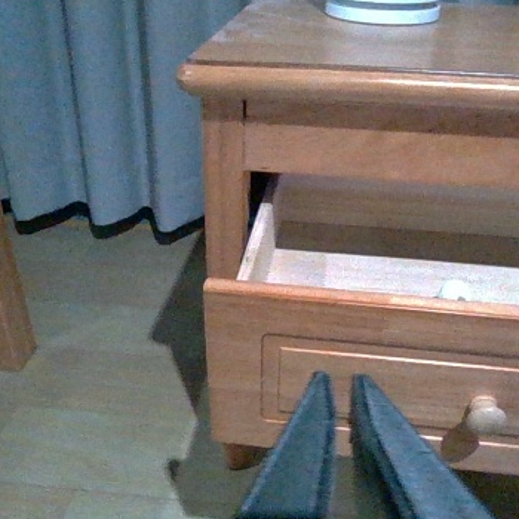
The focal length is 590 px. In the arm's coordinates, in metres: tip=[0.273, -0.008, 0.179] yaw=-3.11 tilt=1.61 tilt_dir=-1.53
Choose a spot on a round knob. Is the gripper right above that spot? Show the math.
Round knob: pixel (487, 414)
Where the gripper would land: below the picture
Gap right in the picture ≈ 0.130 m
Gap up in the picture ≈ 0.214 m
Picture right, in the arm's axes = (cos(yaw), sin(yaw)) = (cos(-3.11), sin(-3.11)) = (-1.000, -0.032)
Picture up, in the arm's axes = (-sin(yaw), cos(yaw)) = (0.032, -1.000)
Move = gap right * picture right + gap up * picture up = 0.130 * (-1.000, -0.032) + 0.214 * (0.032, -1.000) = (-0.123, -0.218) m
Goal = tip + move = (0.273, -0.008) + (-0.123, -0.218) = (0.150, -0.226) m
Length of the move = sqrt((-0.123)^2 + (-0.218)^2) = 0.250 m
Lined up (within 0.02 m)? 0.250 >= 0.02, so no
